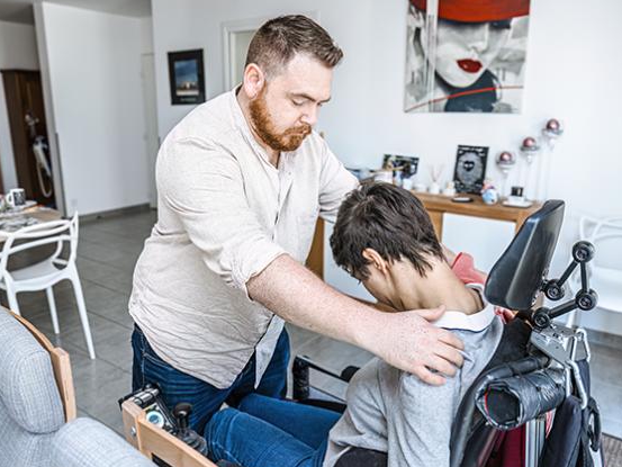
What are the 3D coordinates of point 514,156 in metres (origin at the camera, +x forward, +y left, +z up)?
(3.24, -1.36, 0.51)

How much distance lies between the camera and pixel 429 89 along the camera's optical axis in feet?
11.4

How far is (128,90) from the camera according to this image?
6824 millimetres

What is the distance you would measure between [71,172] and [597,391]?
613 centimetres

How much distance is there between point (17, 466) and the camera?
43.2 inches

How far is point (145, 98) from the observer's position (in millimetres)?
6992

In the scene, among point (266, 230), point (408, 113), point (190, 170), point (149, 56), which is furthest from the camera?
point (149, 56)

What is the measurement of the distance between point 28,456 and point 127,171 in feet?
20.9

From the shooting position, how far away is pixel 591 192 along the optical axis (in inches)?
119

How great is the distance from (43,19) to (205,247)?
611 cm

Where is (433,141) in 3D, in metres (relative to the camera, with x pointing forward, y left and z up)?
(3.57, -0.90, 0.67)

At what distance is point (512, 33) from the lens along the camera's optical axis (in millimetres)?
3102

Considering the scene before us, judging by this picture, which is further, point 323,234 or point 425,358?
point 323,234

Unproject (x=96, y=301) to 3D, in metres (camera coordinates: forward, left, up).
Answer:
(3.90, 1.67, -0.53)

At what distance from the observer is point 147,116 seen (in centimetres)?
705

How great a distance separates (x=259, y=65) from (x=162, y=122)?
5042mm

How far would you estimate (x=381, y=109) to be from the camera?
377 centimetres

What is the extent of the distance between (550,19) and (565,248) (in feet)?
4.73

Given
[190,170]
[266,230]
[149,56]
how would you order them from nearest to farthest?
1. [190,170]
2. [266,230]
3. [149,56]

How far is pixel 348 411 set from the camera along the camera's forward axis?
41.8 inches

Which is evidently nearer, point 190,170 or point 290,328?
point 190,170

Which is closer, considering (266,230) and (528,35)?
(266,230)

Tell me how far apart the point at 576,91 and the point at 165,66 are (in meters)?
4.13
